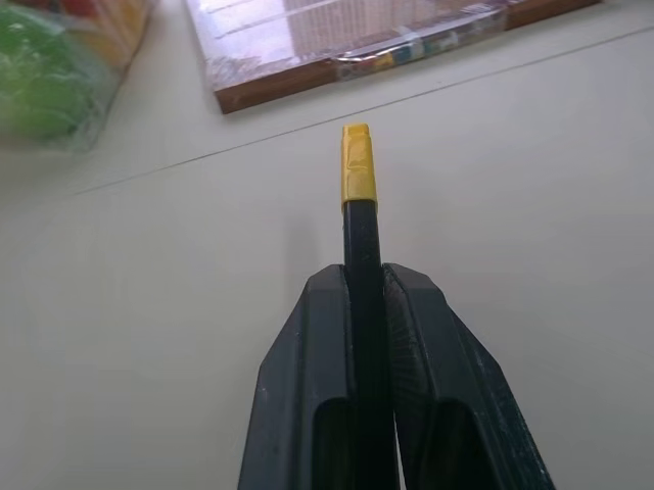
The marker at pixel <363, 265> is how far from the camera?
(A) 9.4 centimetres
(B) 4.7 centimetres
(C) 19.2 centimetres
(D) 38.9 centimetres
A
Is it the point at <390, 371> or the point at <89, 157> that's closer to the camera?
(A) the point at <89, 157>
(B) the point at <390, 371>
B
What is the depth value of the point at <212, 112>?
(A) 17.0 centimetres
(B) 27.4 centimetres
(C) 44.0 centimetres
B
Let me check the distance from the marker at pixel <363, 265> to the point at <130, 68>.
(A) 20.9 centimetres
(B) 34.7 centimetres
B
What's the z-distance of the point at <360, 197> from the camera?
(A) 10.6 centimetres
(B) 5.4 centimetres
A
